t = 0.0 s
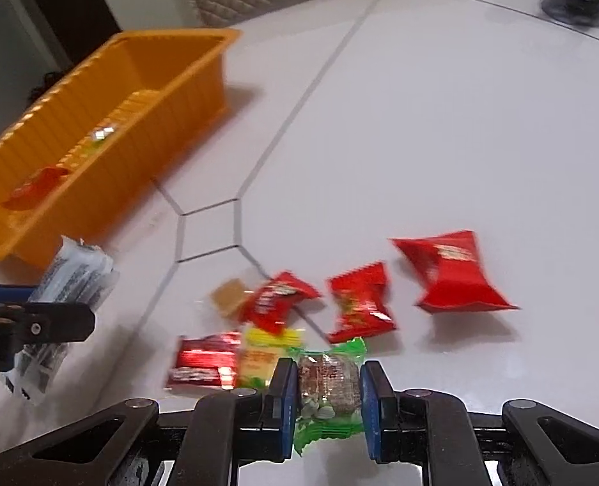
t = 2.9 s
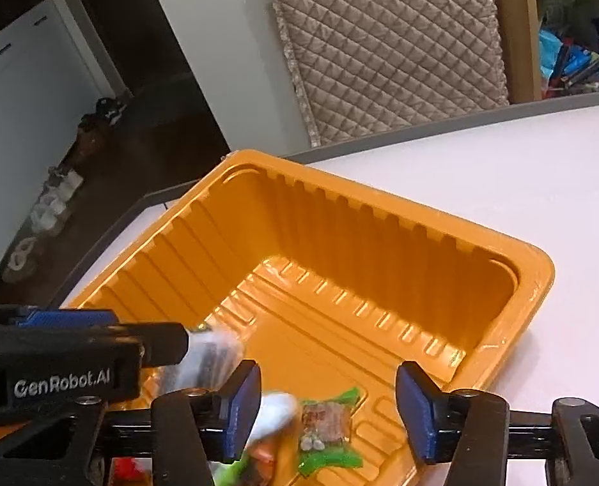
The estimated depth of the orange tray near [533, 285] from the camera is 17.3 cm.
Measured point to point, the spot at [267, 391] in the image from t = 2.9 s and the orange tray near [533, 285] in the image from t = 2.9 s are 15.3 cm apart.
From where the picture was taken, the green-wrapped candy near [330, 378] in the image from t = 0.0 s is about 13.1 cm away.
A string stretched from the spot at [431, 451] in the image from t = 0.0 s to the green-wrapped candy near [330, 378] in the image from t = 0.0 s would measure 6.2 cm.
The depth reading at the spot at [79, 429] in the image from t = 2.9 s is 7.6 cm.
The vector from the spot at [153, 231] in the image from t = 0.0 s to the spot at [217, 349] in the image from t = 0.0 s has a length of 13.9 cm.
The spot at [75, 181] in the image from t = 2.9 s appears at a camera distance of 220.3 cm.
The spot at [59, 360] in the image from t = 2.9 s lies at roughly 11.2 cm from the camera.
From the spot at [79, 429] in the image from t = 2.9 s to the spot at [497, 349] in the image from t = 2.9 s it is 14.0 cm.
